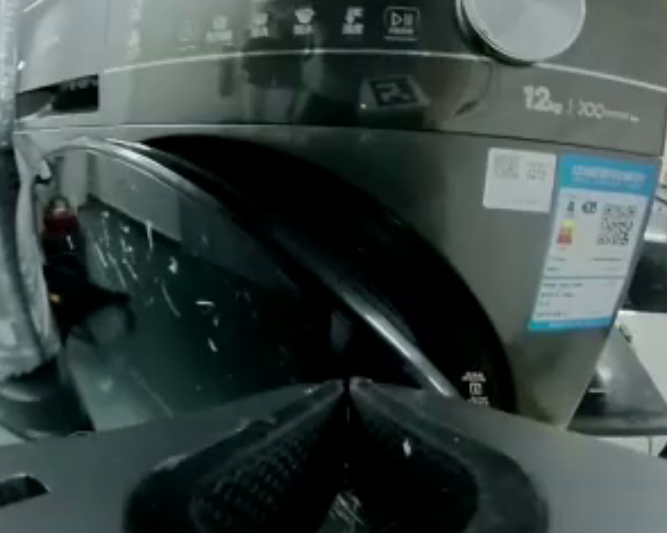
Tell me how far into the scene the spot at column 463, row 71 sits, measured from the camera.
Roughly 151 millimetres.
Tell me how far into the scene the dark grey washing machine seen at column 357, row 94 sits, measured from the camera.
Roughly 168 millimetres.
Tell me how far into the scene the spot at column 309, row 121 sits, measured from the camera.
Roughly 180 millimetres.
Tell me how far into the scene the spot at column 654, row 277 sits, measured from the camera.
Roughly 497 millimetres.
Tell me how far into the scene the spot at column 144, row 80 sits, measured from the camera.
Roughly 199 millimetres.
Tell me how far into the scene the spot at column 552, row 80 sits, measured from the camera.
Roughly 143 millimetres.
